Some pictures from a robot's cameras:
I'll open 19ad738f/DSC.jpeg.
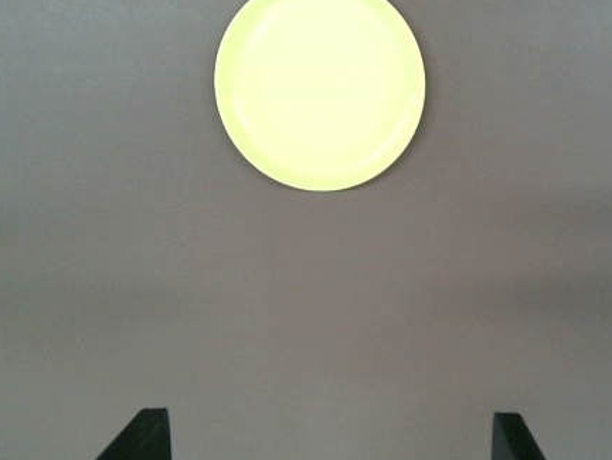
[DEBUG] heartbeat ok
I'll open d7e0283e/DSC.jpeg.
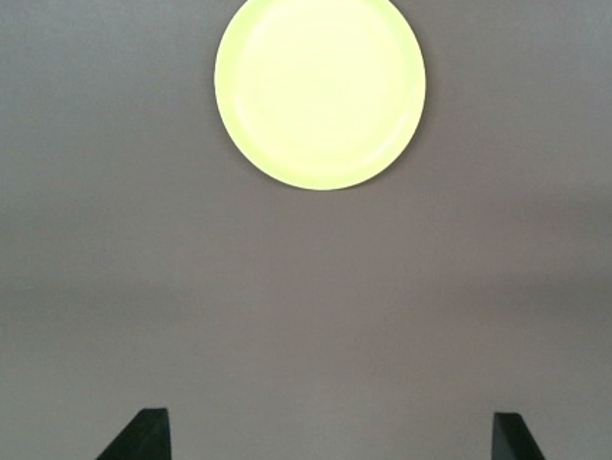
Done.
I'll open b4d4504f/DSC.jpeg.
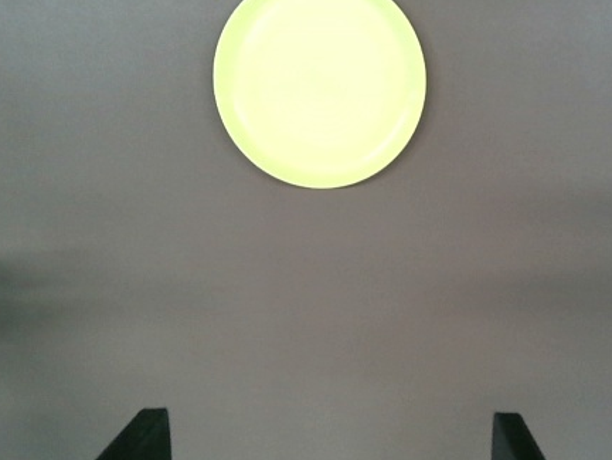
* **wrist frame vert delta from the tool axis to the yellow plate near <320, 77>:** Up: 154 mm.
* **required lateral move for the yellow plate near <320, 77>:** Left.
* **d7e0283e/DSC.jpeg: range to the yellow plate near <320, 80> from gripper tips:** 384 mm.
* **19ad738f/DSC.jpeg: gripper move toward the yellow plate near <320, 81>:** Left: 33 mm / up: 151 mm / forward: 351 mm.
